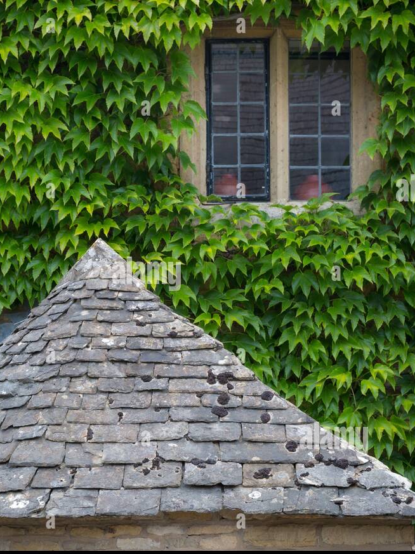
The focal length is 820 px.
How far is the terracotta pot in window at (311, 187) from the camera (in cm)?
744.1
